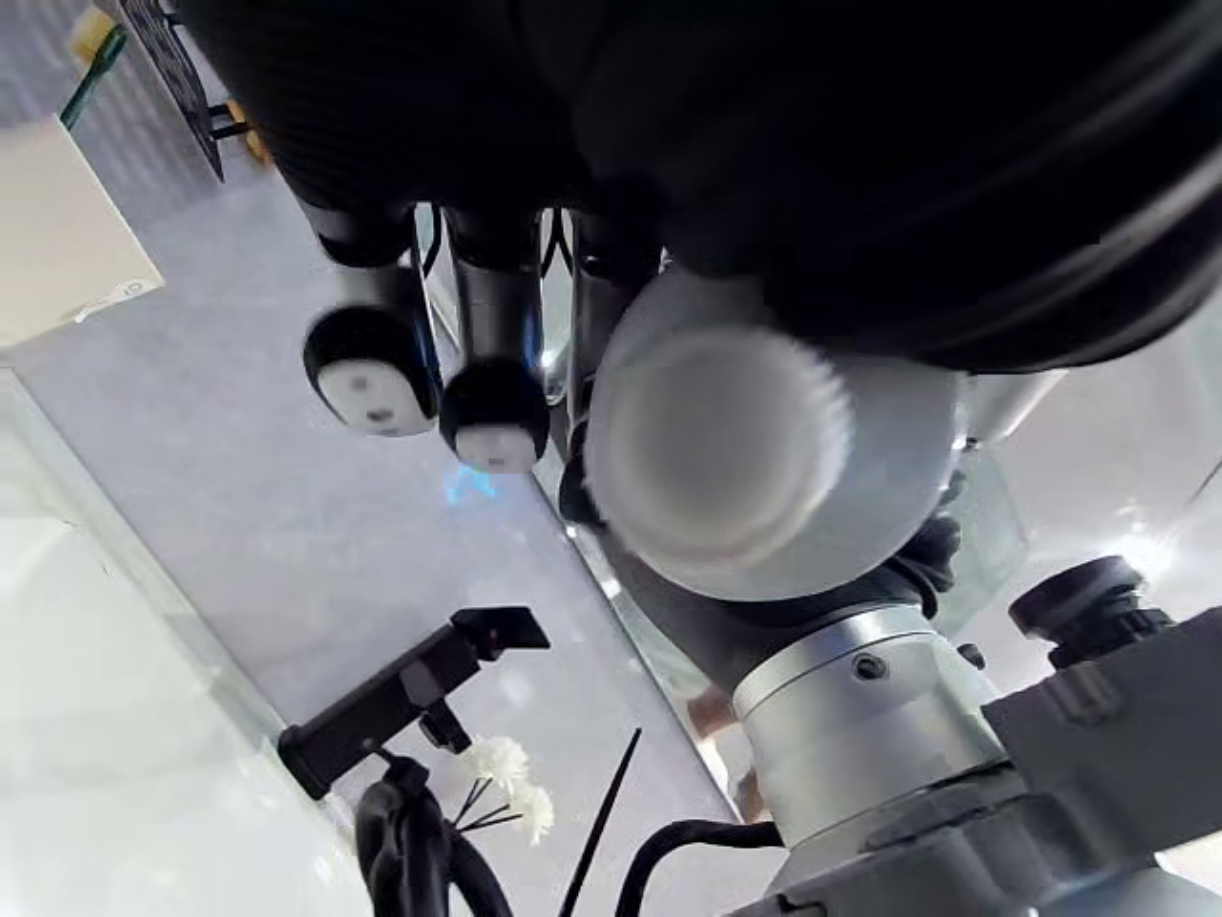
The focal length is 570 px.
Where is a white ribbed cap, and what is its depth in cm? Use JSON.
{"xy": [724, 436], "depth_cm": 8.4}
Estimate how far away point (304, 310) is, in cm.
48.9
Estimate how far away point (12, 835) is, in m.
0.256
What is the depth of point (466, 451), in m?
0.124
